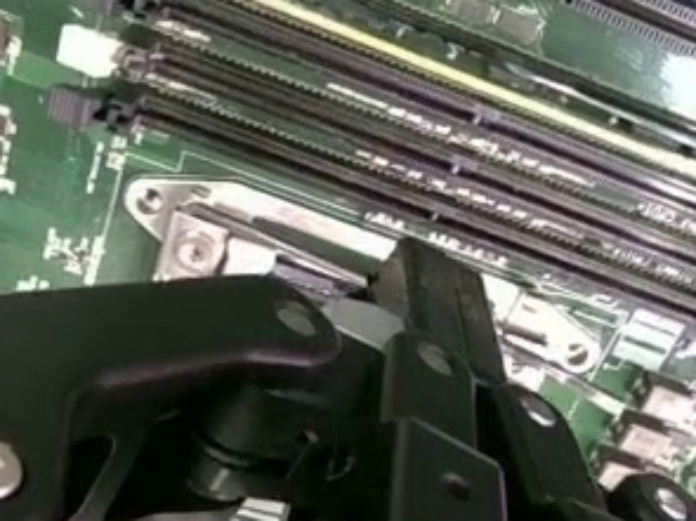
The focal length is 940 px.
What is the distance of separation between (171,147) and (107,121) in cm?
1.9

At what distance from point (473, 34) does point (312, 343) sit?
85mm

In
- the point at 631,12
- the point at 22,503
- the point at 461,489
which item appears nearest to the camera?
the point at 22,503

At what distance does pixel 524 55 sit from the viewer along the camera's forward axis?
0.18m

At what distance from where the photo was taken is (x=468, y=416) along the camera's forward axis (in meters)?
0.11

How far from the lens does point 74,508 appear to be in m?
0.10

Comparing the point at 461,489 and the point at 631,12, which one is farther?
the point at 631,12

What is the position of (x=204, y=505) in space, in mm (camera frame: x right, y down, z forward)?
(-17, 29, 109)

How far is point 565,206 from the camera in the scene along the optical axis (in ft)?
0.60

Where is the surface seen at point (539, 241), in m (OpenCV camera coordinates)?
(0.038, -0.003, 0.187)

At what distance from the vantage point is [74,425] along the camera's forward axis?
0.281 ft

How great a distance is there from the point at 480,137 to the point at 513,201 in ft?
0.05

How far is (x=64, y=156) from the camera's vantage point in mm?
189

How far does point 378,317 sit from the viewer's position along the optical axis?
0.453 feet

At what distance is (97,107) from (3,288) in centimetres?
5.7

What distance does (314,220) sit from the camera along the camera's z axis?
189 millimetres

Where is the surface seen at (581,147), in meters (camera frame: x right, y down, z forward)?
(0.045, -0.021, 0.181)

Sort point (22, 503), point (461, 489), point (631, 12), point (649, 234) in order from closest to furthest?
1. point (22, 503)
2. point (461, 489)
3. point (631, 12)
4. point (649, 234)

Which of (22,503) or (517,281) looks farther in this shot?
(517,281)

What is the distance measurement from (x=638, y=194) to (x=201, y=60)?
0.09 m

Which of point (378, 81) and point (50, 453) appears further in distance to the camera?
point (378, 81)

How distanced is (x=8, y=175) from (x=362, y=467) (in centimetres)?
12.1

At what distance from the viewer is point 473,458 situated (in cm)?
9.9
